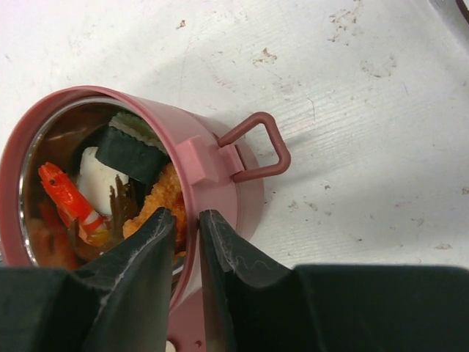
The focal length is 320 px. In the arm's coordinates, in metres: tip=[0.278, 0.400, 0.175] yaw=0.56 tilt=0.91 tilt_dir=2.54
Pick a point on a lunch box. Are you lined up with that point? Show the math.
Lunch box: pixel (221, 194)
Going straight down, the gripper lands at: (186, 214)
Error right in the image ≈ 0.004 m
Error up in the image ≈ 0.006 m
Image right, in the arm's axes = (cos(yaw), sin(yaw)) = (cos(0.56), sin(0.56)) = (0.847, 0.531)
Image up, in the arm's axes = (-sin(yaw), cos(yaw)) = (-0.531, 0.847)
Move = error right × image right + error up × image up = 0.004 × (0.847, 0.531) + 0.006 × (-0.531, 0.847) = (0.000, 0.007) m
Target = tip + move = (0.278, 0.400) + (0.000, 0.007) = (0.278, 0.407) m
Distance to move = √(0.000² + 0.007²) = 0.007 m
Lined up (within 0.02 m)? 0.007 < 0.02, so yes
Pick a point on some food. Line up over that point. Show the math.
Food: pixel (61, 191)
Going straight down, the gripper lands at: (186, 214)
Error right in the image ≈ -0.093 m
Error up in the image ≈ 0.005 m
Image right, in the arm's axes = (cos(yaw), sin(yaw)) = (cos(0.56), sin(0.56)) = (0.847, 0.531)
Image up, in the arm's axes = (-sin(yaw), cos(yaw)) = (-0.531, 0.847)
Move = error right × image right + error up × image up = -0.093 × (0.847, 0.531) + 0.005 × (-0.531, 0.847) = (-0.081, -0.045) m
Target = tip + move = (0.278, 0.400) + (-0.081, -0.045) = (0.197, 0.355) m
Distance to move = √((-0.081)² + (-0.045)²) = 0.093 m
Lined up already (within 0.02 m)? 0.093 ≥ 0.02, so no
